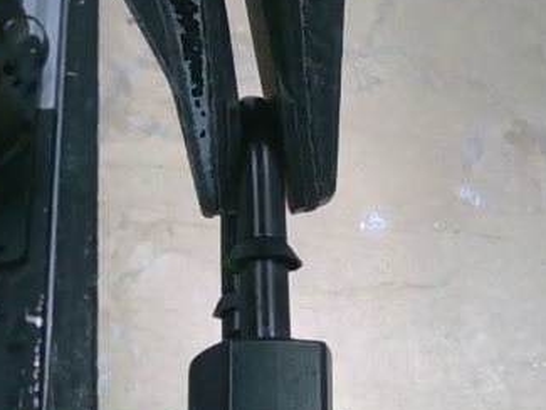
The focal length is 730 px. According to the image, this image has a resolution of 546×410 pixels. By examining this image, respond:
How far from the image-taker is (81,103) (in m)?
0.546

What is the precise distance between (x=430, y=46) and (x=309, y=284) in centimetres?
23.1

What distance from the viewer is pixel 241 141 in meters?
0.134

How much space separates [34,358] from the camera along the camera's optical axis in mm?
429

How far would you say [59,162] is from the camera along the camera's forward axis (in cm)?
51.5

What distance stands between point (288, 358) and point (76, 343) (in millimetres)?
350

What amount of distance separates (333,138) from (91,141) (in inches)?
16.48

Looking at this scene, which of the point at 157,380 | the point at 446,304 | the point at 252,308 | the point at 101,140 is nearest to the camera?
the point at 252,308

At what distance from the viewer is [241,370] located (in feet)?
0.365

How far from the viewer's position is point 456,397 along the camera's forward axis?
415 mm

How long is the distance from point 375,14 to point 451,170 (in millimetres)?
160

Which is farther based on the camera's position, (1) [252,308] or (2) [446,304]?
(2) [446,304]

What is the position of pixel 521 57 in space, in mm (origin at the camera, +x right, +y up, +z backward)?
(190, 111, -570)

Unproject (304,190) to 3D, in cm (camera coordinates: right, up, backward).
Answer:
(0.6, 0.2, -13.7)

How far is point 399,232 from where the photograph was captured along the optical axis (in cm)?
48.1

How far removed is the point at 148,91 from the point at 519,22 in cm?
29.6

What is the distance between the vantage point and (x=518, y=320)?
1.454ft

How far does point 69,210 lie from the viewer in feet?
1.612

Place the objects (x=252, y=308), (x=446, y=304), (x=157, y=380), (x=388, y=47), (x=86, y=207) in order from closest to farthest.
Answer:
(x=252, y=308)
(x=157, y=380)
(x=446, y=304)
(x=86, y=207)
(x=388, y=47)

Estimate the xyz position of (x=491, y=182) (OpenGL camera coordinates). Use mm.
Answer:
(149, 15, -503)

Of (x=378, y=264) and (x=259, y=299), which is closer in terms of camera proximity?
(x=259, y=299)

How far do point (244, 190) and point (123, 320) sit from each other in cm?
33.3
